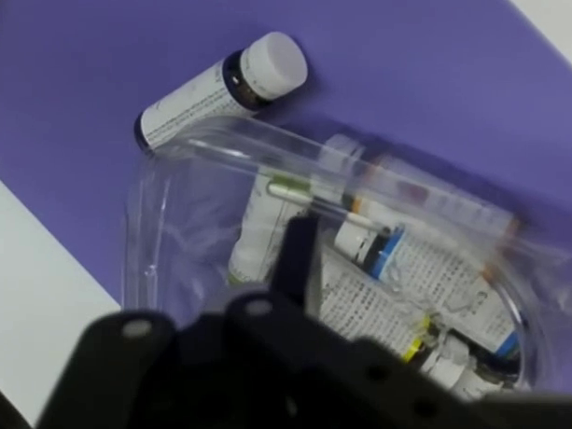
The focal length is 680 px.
The physical width of the loose bottle at x=223, y=89 comes out to 2.0 cm.
From the lens, the loose bottle at x=223, y=89 is about 25.0 cm away.
